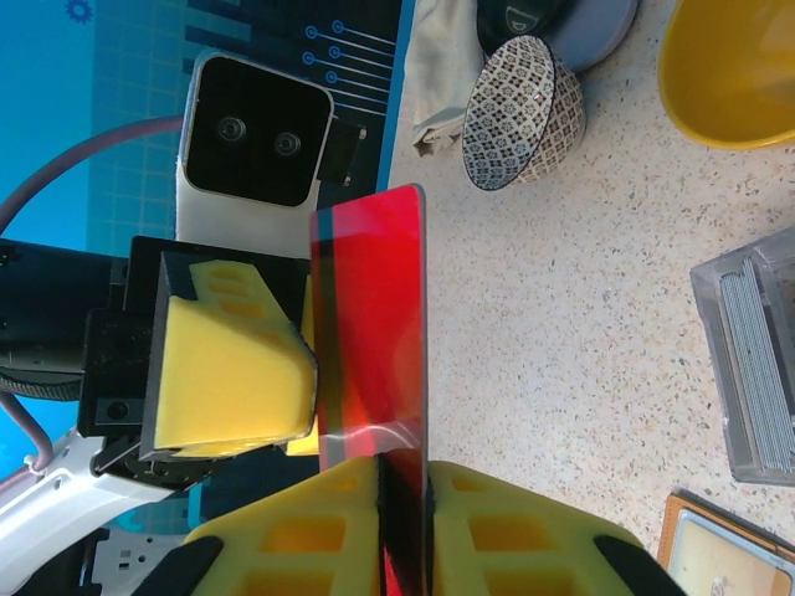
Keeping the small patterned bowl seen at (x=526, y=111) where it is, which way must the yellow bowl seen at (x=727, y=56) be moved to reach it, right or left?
left
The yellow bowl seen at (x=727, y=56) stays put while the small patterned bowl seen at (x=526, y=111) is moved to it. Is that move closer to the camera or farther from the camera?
closer
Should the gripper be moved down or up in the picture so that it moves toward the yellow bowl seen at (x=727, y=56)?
up
